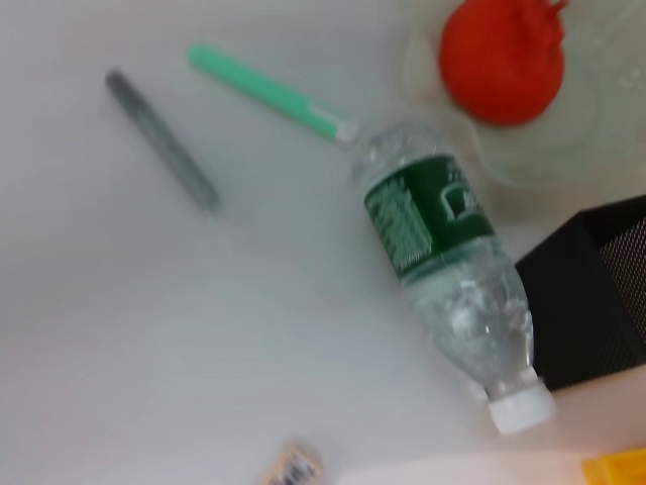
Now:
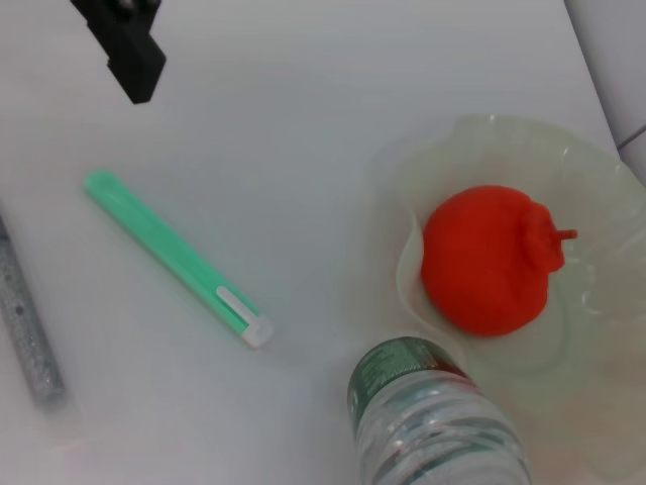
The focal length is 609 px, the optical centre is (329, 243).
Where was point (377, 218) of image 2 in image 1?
[427, 23]
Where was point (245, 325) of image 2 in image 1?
[336, 128]
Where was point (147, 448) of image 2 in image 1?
[287, 226]
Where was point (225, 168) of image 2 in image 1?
[289, 16]
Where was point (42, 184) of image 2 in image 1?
[158, 64]
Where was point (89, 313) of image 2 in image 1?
[219, 146]
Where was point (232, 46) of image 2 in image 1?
out of view
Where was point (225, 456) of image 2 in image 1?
[345, 223]
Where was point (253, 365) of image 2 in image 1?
[350, 158]
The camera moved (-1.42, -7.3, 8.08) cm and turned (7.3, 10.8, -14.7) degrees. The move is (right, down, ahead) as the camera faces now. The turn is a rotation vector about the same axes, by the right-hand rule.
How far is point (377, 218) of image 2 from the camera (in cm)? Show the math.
Same point in image 1: (427, 23)
Lens distortion: small
Corrected for the turn = (427, 23) rotated by (-7.3, -10.8, 14.7) degrees = (351, 126)
Disparity in y = 126 - 218 = -92 px
Pixels from centre = 126 - 243 = -117 px
Depth = (focal length · move down - pixels from centre · move ahead) / disparity = (609 · (-7.3) - (-117) · 8.08) / (-92) = (-4445.7 - (-945.36)) / (-92) = -3500.34 / (-92) = 38.0 cm
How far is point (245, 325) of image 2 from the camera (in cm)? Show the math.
Same point in image 1: (336, 128)
Lens distortion: small
Corrected for the turn = (336, 128) rotated by (-7.3, -10.8, 14.7) degrees = (241, 196)
Disparity in y = 196 - 325 = -129 px
Pixels from centre = 196 - 243 = -47 px
Depth = (focal length · move down - pixels from centre · move ahead) / disparity = (609 · (-7.3) - (-47) · 8.08) / (-129) = (-4445.7 - (-379.76)) / (-129) = -4065.94 / (-129) = 31.5 cm
